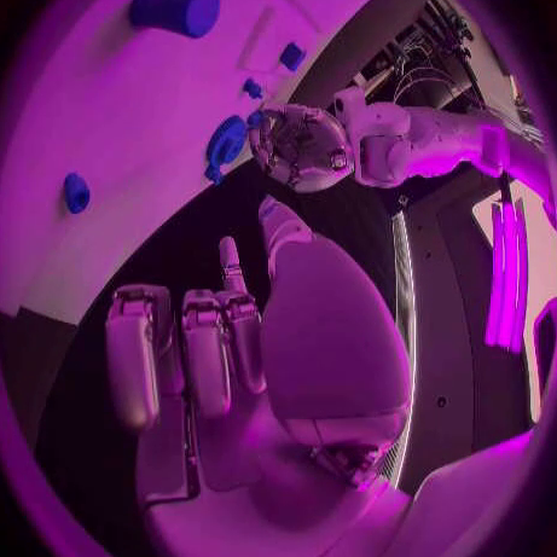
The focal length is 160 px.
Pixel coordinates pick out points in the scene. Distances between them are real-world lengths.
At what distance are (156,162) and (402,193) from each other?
2889 millimetres

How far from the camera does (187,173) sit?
0.162 m

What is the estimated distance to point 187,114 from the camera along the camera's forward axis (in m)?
0.095

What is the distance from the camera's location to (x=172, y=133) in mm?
96

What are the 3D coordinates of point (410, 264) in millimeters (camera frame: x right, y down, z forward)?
(1567, -129, 1566)

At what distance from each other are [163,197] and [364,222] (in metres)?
1.742

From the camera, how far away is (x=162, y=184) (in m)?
0.132

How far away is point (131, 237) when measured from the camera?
0.134m

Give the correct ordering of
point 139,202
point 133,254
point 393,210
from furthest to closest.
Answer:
point 393,210
point 133,254
point 139,202

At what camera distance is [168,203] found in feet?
0.549

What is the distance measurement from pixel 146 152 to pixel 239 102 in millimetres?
114

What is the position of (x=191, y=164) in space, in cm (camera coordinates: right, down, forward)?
(-10.1, -10.6, 15.5)

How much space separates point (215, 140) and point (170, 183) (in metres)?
0.064

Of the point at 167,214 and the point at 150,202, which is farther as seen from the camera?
the point at 167,214

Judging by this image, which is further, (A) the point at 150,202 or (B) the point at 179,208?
(B) the point at 179,208

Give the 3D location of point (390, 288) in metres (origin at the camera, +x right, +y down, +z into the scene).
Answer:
(1.224, 0.089, 1.531)

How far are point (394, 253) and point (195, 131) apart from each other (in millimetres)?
2361

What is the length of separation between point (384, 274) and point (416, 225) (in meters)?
0.968

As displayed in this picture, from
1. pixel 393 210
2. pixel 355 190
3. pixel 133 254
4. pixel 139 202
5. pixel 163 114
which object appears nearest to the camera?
pixel 163 114

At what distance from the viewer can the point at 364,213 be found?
5.136ft

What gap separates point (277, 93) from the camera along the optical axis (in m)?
0.180

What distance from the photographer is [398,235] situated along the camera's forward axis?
189.5 centimetres
